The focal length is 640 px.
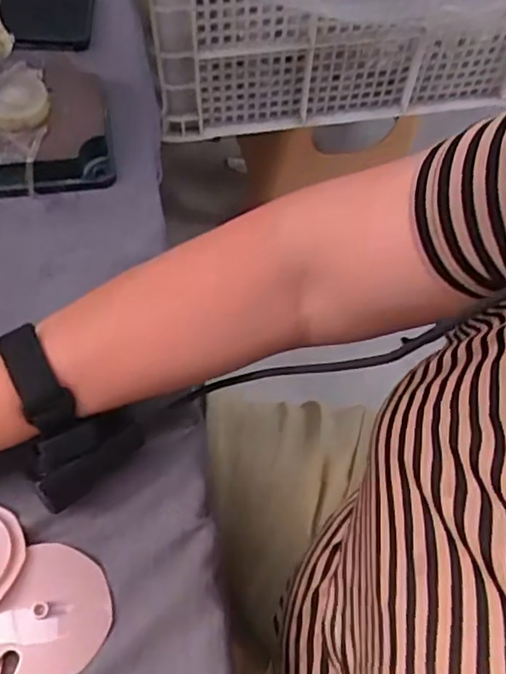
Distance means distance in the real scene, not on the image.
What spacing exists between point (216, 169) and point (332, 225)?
89.9cm

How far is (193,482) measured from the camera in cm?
40.2

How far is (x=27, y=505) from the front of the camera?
380 mm

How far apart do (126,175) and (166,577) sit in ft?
0.99

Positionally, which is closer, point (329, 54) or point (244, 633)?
point (244, 633)

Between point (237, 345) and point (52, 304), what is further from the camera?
point (52, 304)

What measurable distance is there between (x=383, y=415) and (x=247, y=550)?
0.659 ft

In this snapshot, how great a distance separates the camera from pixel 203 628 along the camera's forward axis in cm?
35.8

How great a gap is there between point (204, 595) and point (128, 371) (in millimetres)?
140

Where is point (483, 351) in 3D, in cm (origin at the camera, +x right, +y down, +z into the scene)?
(11.0, 0.8, 31.3)

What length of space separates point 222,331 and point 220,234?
54 mm

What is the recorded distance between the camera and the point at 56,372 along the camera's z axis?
13.48 inches

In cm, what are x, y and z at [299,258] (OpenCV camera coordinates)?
(2.4, -4.1, 35.0)

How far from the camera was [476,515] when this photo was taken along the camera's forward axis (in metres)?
0.28

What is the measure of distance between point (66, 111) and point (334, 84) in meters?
0.43

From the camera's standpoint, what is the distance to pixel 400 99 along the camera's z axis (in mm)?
886

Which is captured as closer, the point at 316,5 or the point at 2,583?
the point at 2,583

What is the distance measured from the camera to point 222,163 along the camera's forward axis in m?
1.19

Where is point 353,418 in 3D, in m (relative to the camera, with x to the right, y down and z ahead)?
(0.083, 0.068, 0.531)

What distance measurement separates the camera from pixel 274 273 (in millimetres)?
353

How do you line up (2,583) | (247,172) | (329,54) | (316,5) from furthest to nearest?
(247,172) > (329,54) > (316,5) > (2,583)

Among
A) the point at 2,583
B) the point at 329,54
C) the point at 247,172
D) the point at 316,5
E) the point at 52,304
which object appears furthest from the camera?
the point at 247,172

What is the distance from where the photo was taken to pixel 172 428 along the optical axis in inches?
16.52
